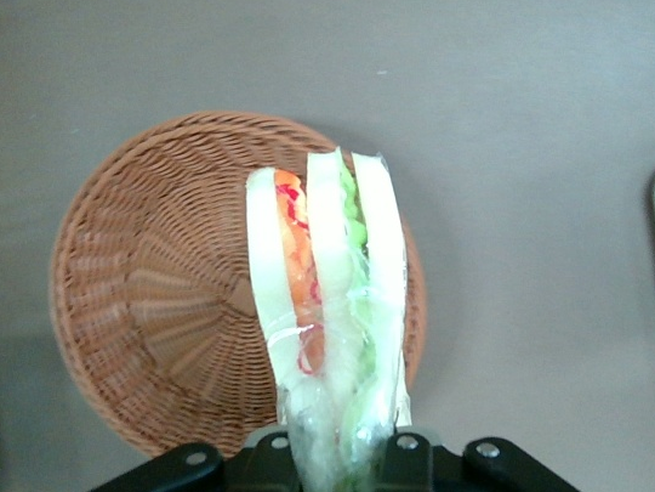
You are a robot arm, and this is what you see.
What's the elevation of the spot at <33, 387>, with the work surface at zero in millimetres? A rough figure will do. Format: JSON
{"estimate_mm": 0}
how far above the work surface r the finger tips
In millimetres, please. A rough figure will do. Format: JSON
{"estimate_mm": 243}
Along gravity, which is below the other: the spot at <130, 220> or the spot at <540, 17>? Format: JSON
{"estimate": "spot at <540, 17>"}
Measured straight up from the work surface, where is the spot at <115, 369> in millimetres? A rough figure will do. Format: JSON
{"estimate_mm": 37}
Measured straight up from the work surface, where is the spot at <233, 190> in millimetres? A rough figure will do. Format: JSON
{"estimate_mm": 17}
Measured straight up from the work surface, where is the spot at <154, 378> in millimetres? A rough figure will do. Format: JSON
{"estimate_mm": 20}
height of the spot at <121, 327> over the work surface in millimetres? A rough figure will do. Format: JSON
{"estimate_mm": 21}
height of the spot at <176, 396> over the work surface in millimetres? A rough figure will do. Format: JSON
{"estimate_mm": 19}
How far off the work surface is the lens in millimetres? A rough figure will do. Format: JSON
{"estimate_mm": 396}
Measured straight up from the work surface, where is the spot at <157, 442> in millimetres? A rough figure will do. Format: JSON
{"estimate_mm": 51}
